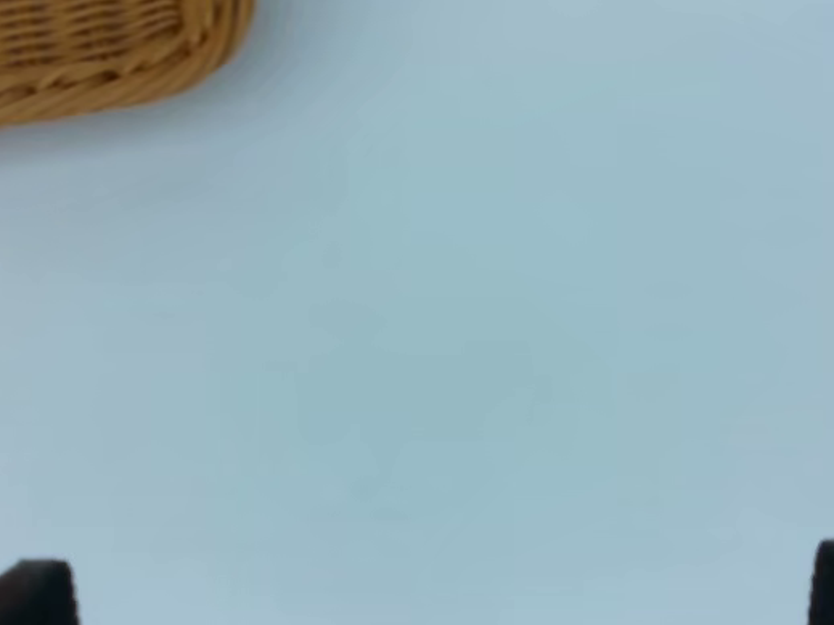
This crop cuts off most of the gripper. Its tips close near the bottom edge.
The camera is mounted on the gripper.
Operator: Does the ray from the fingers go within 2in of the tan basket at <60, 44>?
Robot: No.
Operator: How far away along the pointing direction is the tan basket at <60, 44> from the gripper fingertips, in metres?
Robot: 0.286m.
